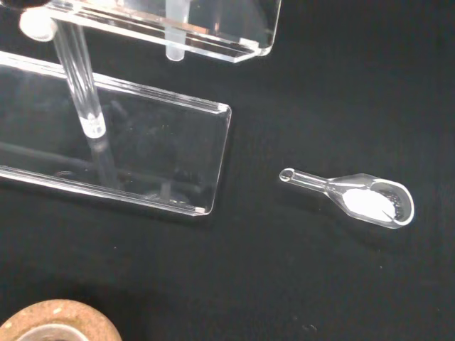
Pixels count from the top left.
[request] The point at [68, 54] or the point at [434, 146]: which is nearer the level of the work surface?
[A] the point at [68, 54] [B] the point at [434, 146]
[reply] [B]
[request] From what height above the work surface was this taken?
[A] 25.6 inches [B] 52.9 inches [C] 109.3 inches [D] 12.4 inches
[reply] [D]
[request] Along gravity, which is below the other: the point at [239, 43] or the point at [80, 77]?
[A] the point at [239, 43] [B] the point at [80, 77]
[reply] [B]
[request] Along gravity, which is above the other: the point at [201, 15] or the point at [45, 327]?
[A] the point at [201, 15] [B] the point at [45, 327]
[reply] [A]
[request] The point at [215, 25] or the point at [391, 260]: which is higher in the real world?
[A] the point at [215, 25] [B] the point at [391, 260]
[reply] [A]
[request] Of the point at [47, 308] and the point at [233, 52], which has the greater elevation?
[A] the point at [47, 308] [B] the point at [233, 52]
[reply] [B]
